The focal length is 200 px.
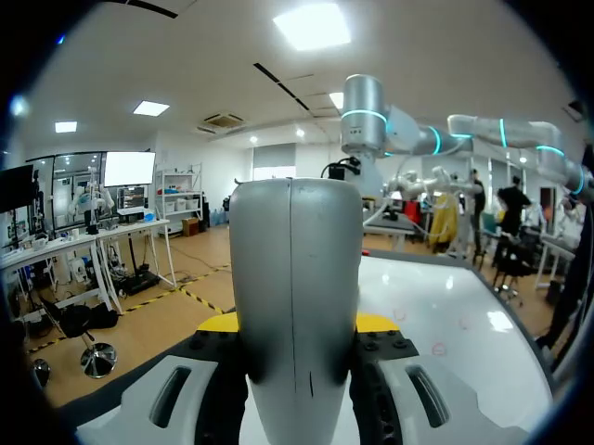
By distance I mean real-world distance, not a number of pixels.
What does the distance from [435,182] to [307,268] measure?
1642 millimetres

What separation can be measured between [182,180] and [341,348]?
5.221 meters

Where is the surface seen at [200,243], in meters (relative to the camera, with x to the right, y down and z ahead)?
(-1.979, 0.269, 3.510)

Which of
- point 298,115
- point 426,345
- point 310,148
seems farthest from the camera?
point 310,148

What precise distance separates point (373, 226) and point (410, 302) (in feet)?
4.005

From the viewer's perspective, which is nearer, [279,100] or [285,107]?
[279,100]

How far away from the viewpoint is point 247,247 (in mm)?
68

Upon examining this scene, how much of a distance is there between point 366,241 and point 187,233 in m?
3.951

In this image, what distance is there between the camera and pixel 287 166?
5.350 metres

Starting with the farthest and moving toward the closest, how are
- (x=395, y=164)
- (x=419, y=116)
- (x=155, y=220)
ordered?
(x=395, y=164), (x=419, y=116), (x=155, y=220)

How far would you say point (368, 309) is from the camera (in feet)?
1.207

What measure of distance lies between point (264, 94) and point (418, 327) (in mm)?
3411

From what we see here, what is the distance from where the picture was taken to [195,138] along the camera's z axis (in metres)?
4.235

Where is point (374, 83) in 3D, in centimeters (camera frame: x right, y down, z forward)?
(15.7, -31.5, 31.5)

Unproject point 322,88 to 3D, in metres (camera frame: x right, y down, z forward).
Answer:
(0.318, -2.154, 2.420)

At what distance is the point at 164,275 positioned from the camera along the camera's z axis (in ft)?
6.570

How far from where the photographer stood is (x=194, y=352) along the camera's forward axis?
5.7cm

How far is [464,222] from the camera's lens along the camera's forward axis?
165.8 cm

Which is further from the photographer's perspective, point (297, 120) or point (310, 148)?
point (310, 148)

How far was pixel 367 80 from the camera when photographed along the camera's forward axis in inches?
12.39

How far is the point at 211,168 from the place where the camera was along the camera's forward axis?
4.834 meters

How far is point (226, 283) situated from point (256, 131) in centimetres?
372.2

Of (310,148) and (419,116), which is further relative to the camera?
(310,148)
